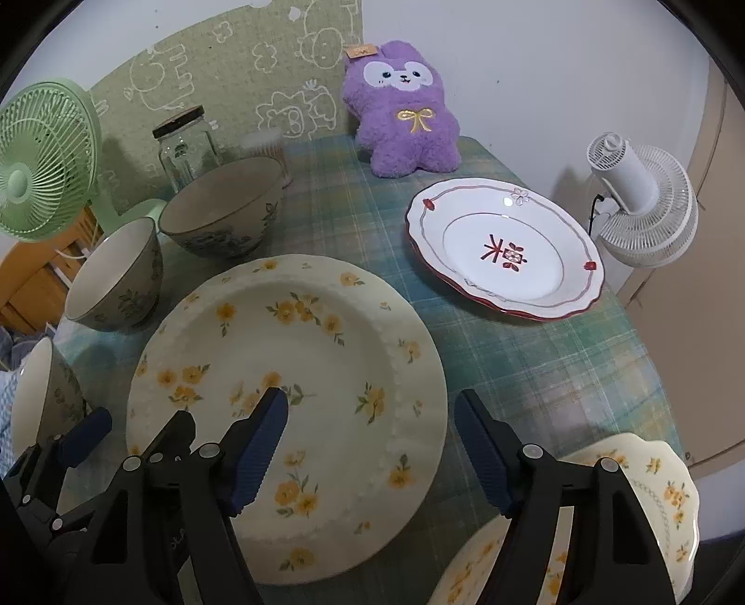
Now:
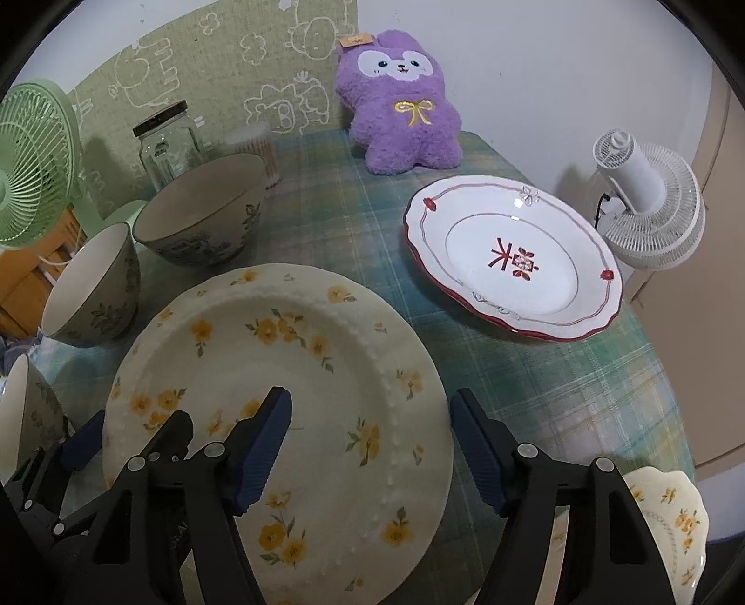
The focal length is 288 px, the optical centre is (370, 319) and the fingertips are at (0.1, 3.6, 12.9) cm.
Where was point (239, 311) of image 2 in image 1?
[261, 294]
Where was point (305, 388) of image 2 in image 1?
[318, 361]
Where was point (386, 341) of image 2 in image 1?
[390, 316]
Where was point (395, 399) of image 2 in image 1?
[397, 363]
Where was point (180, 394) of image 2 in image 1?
[204, 370]
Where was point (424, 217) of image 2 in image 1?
[424, 215]
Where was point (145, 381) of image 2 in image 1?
[172, 357]
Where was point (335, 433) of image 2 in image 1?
[346, 395]
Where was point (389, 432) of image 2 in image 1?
[393, 390]
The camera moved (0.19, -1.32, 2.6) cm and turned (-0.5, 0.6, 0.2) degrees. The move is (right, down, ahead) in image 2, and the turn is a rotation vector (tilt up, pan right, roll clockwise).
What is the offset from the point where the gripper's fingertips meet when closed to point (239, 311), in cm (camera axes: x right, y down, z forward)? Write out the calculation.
Same point in image 1: (261, 294)
Lens distortion: too large to triangulate
Depth ≈ 16.4 cm
Right of the camera ≈ -8.0 cm
Down from the camera ≈ -0.5 cm
Offset = (right, down, depth) - fingertips = (-8.0, -0.5, 16.4) - (0.1, 3.6, 12.9) = (-8.1, -4.1, 3.5) cm
Between the fingers? no
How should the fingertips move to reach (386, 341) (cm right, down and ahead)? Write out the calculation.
Same point in image 1: (390, 316)
Lens distortion: small
Without the rotation = (390, 316) rotated by (0.5, -0.6, -0.2) degrees = (387, 313)
Parallax in y = 313 - 341 = -28 px
Pixels from centre = 313 - 319 = -6 px
Depth = (focal length · move down - pixels from centre · move ahead) / parallax = (288 · (-1.32) - (-6) · 2.6) / (-28) = (-380.16 - (-15.6)) / (-28) = -364.56 / (-28) = 13.0 cm
Right of the camera = (x - centre x) · depth / focal length = (386 - 370) · 13.0 / 288 = 0.7 cm
Down from the camera = (y - centre y) · depth / focal length = (341 - 319) · 13.0 / 288 = 1.0 cm
Offset = (right, down, depth) - fingertips = (0.7, 1.0, 13.0) - (0.1, 3.6, 12.9) = (0.6, -2.6, 0.1) cm
Between the fingers? no
